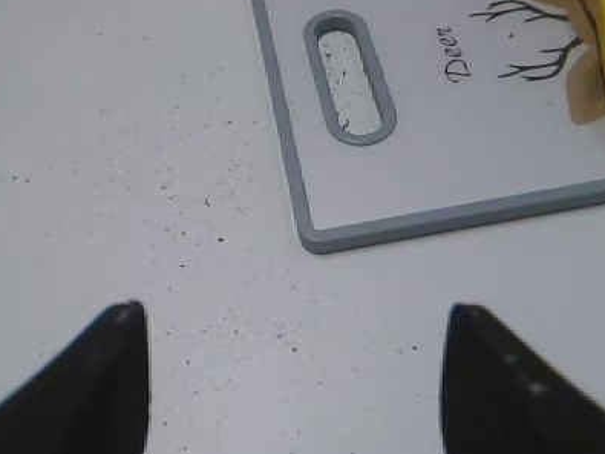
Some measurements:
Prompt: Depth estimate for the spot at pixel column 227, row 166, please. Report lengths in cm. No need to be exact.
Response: roughly 40 cm

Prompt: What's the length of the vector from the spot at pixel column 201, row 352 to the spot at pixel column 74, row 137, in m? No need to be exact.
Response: roughly 0.15 m

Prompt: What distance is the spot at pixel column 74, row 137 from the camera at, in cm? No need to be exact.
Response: roughly 42 cm

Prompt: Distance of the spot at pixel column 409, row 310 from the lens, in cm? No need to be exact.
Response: roughly 35 cm

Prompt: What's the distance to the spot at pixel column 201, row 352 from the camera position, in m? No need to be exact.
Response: roughly 0.35 m

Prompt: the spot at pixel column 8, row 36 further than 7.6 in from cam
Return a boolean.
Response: true

